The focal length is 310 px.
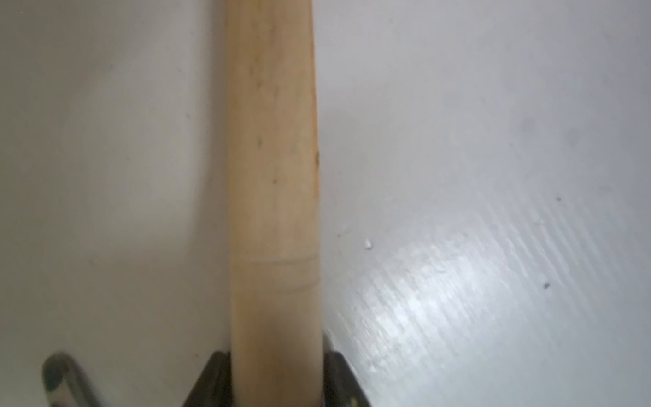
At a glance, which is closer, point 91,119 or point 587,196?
point 91,119

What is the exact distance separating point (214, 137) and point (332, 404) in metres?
0.07

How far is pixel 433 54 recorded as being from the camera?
9.0 centimetres

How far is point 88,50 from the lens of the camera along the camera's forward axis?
7.6 cm

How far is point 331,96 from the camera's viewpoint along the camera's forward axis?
0.09 m

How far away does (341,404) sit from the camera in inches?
2.98

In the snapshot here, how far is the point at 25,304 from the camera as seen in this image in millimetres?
82

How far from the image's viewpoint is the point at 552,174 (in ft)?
0.33

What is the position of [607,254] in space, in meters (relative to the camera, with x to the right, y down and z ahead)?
(0.081, 0.014, 0.105)

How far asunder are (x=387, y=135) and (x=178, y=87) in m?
0.06

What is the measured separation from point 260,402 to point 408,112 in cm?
8.2

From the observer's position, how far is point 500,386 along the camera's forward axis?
10.6 centimetres

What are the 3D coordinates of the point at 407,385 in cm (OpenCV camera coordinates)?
(2.4, 5.3, 10.3)

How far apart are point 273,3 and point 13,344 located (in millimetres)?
121

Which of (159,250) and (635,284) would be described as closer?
(159,250)

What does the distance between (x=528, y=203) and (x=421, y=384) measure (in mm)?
60

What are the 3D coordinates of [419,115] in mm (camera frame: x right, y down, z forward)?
(26, -23, 92)

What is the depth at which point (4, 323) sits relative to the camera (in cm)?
8.2

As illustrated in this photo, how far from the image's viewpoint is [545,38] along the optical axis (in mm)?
94

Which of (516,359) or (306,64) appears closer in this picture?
(306,64)

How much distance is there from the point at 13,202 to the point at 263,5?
0.09 meters
